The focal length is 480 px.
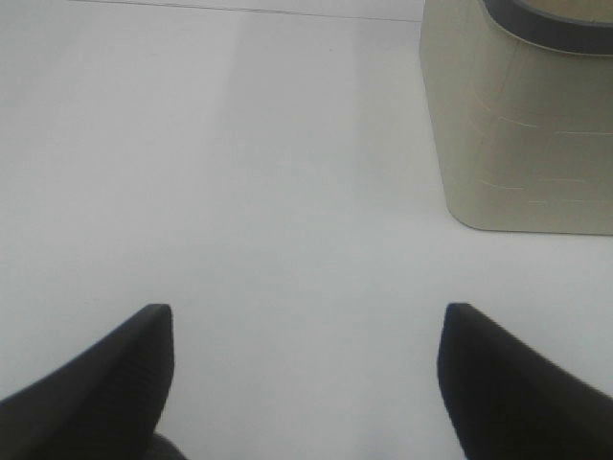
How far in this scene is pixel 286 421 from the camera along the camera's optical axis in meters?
0.331

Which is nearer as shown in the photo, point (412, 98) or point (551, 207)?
point (551, 207)

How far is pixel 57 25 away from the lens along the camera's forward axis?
2.095ft

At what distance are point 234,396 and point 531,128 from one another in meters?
0.281

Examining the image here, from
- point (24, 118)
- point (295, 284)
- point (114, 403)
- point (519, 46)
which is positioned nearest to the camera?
point (114, 403)

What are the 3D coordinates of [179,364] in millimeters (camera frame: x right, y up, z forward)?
(-93, -111, 353)

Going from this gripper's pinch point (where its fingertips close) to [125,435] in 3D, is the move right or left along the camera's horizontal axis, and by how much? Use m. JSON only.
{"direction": "left", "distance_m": 0.034}

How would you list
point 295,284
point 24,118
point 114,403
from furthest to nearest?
point 24,118, point 295,284, point 114,403

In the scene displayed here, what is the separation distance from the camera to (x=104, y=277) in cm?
39.7

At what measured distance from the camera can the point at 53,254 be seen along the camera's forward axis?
410mm

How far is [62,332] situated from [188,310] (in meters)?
0.093

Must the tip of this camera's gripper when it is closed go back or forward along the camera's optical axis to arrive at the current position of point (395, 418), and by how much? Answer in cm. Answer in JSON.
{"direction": "forward", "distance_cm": 21.4}

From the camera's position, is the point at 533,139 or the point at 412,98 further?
the point at 412,98

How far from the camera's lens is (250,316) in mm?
378

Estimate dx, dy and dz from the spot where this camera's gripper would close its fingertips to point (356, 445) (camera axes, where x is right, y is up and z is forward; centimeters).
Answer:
(3.3, -12.3, 20.2)

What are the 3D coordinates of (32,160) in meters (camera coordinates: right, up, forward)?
(-0.272, 0.052, 0.479)

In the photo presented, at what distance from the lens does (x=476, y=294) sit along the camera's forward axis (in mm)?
397

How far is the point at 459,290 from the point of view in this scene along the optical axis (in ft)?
1.306

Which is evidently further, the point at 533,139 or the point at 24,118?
the point at 24,118

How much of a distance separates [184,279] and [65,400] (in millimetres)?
330

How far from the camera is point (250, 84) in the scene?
22.39 inches

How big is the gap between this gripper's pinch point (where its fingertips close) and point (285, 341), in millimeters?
255

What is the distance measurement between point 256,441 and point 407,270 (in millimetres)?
180

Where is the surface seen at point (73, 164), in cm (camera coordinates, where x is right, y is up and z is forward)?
(-23.1, 4.9, 47.8)

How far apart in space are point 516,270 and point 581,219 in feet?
0.238

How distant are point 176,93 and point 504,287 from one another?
40.2 centimetres

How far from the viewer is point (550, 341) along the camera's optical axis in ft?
1.222
